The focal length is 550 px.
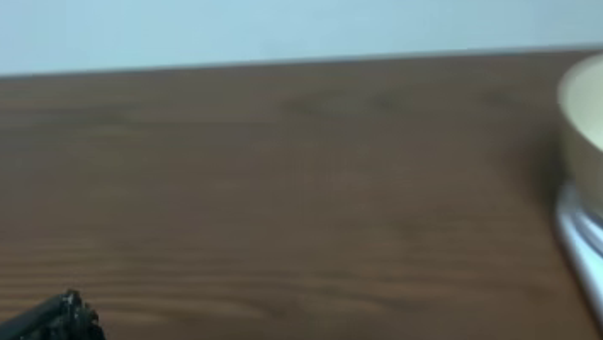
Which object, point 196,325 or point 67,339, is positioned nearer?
point 67,339

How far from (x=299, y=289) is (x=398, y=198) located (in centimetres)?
11.2

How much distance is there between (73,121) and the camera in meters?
0.559

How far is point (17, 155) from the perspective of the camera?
0.516m

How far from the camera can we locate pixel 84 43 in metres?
0.617

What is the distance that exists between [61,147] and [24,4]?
180 mm

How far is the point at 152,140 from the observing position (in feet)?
1.704

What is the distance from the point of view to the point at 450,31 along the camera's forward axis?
59.6 cm

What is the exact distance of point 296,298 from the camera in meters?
0.355

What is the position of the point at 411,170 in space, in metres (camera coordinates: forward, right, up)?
(0.449, 0.092, -0.001)

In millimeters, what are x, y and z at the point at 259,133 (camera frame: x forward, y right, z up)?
(513, -37, 34)

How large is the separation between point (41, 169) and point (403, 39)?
1.244 ft

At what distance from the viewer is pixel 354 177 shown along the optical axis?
447 millimetres

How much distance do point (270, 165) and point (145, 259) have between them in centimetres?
12.9

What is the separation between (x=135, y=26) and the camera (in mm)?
603

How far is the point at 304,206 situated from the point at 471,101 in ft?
0.718

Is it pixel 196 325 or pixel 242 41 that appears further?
pixel 242 41

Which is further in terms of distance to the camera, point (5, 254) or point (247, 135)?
point (247, 135)

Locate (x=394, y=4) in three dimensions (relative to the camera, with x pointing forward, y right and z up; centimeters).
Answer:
(57.9, 10.1, 17.8)

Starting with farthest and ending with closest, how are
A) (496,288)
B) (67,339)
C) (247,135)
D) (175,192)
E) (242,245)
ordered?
1. (247,135)
2. (175,192)
3. (242,245)
4. (496,288)
5. (67,339)

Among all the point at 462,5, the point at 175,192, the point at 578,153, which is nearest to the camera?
the point at 578,153

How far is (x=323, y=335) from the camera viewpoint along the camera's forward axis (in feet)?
1.084

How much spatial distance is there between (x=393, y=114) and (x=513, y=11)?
0.198 m
